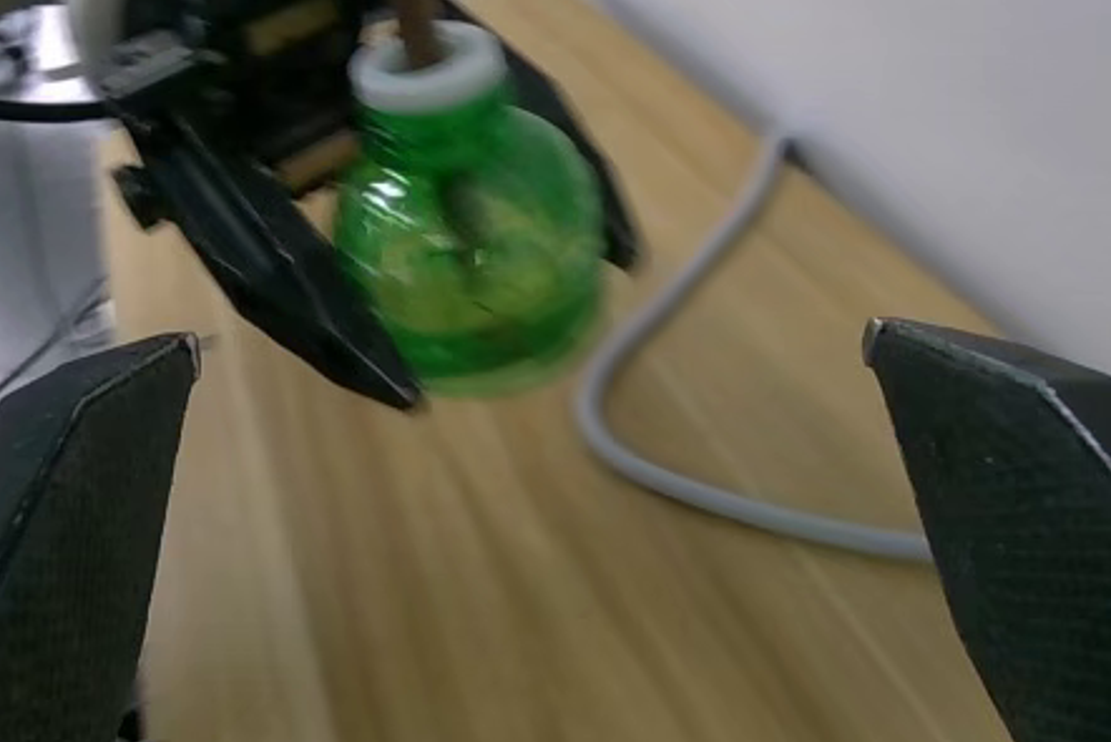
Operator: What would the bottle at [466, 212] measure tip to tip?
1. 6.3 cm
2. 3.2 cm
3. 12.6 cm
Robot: 1. 6.3 cm
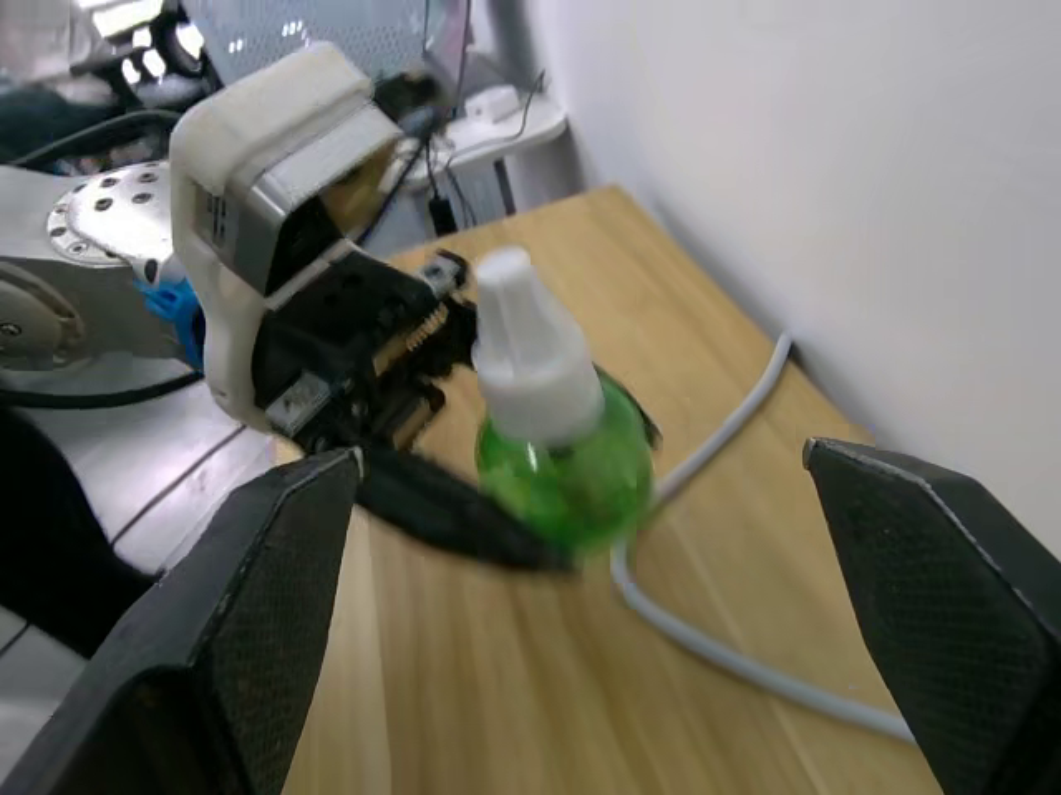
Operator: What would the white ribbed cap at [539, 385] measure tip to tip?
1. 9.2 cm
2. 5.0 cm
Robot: 2. 5.0 cm
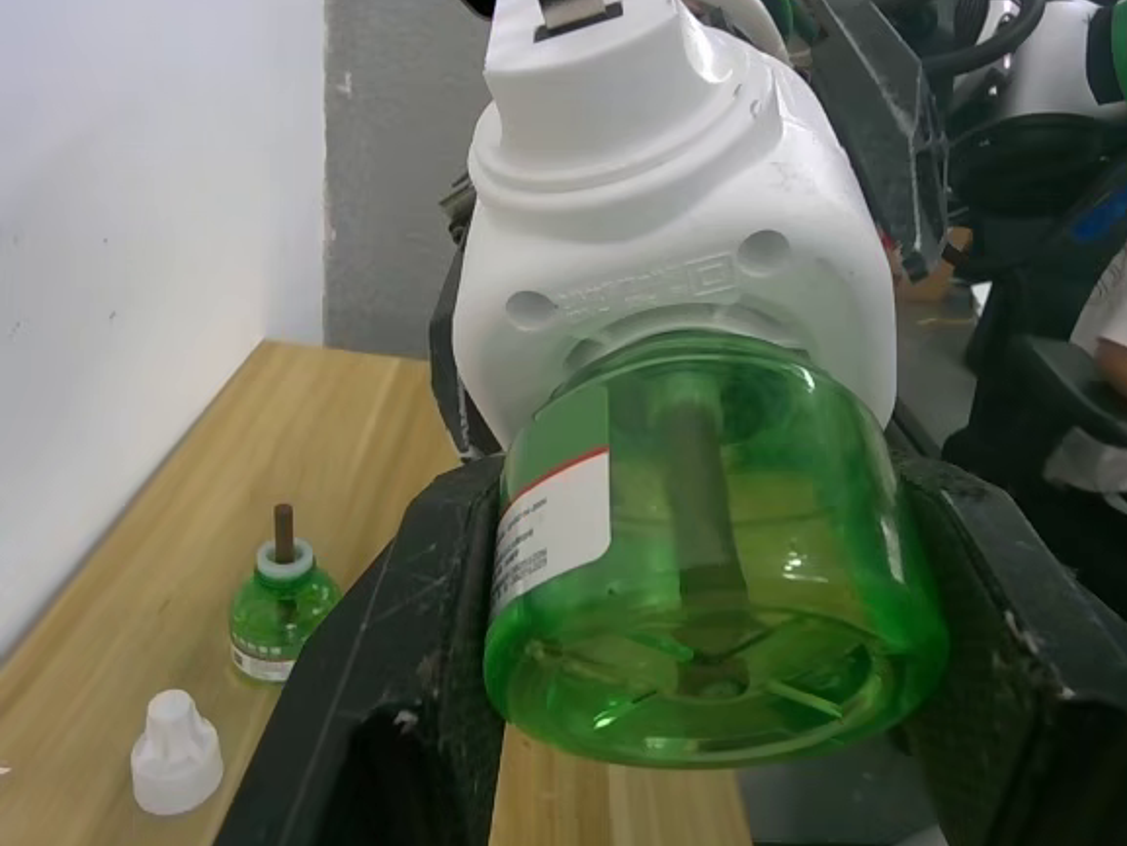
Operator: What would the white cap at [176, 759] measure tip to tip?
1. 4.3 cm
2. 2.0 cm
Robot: 1. 4.3 cm
